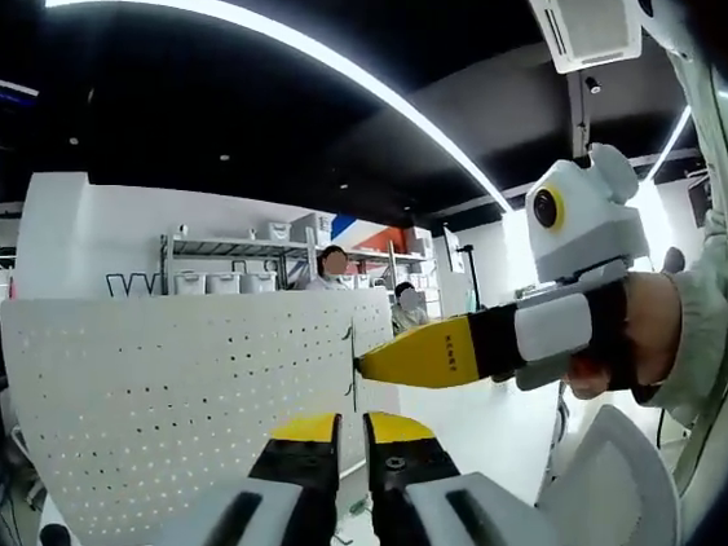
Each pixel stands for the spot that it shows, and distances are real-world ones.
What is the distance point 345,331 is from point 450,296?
528.8 cm

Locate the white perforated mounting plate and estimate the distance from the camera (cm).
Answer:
(176, 396), 25.6 cm

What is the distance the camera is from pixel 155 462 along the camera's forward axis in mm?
204

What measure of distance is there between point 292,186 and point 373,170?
3.417 ft

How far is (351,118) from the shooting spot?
235.6 centimetres

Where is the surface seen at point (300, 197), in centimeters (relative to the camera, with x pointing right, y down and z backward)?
(-84.1, -102.1, -351.6)

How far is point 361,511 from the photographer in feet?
1.02

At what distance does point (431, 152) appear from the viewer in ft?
10.38

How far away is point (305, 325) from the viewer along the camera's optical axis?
433 millimetres

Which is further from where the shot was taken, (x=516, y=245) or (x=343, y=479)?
(x=516, y=245)

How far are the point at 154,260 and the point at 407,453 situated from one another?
2.91m

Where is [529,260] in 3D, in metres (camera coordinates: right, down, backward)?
(3.288, -0.271, -4.722)

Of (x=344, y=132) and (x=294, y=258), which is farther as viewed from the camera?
(x=294, y=258)

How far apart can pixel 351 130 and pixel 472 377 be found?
2.85 metres

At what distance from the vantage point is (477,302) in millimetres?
2192

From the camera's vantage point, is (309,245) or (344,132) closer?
(344,132)

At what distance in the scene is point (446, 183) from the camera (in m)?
4.08

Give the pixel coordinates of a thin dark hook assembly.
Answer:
(353, 351)

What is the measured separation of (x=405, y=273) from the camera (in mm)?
4749
